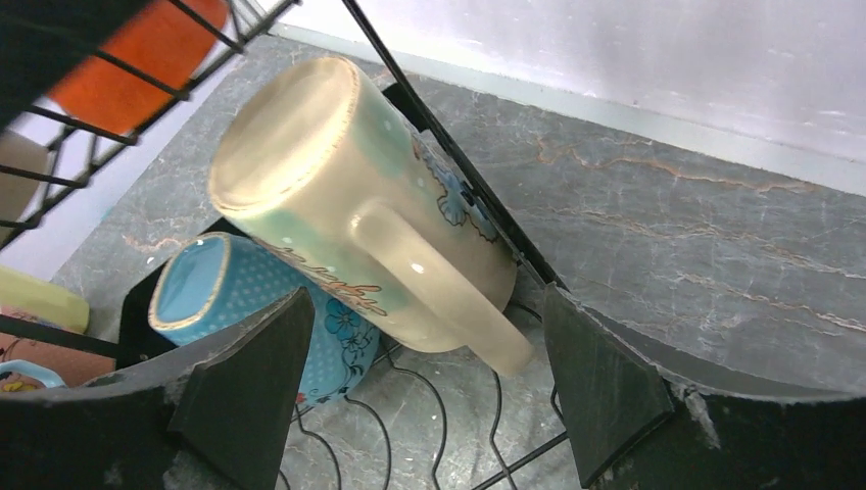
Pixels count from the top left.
Question: From the camera's perspective, if the gripper moves sideways to knock the blue dotted cup at (224, 278) aside, is the gripper side closest to the blue dotted cup at (224, 278) its right or left?
Answer: left

Question: Relative to the blue dotted cup at (224, 278), is a rightward gripper move in the camera view a move away from or toward it?
Answer: away from

Question: Taking image rows numbered from the bottom, is the row of the blue dotted cup at (224, 278) minus the row of the cream flowered cup at (332, 186) positive or negative?
Answer: negative

Question: Cutting away the image from the bottom up, is the cream flowered cup at (332, 186) gone before the blue dotted cup at (224, 278)?
Answer: no

